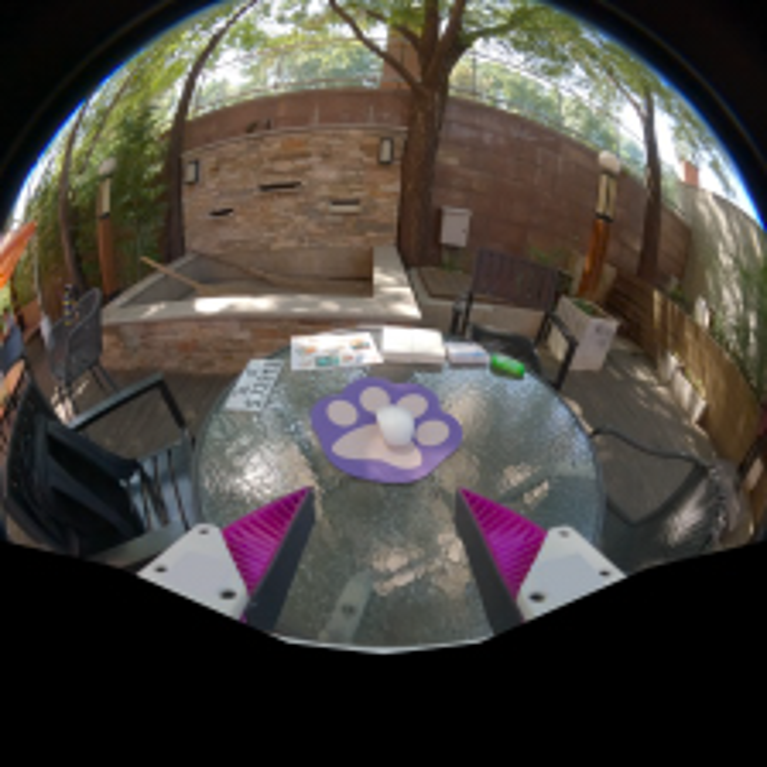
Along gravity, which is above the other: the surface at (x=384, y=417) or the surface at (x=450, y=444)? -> surface at (x=384, y=417)
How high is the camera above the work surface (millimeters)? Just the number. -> 391
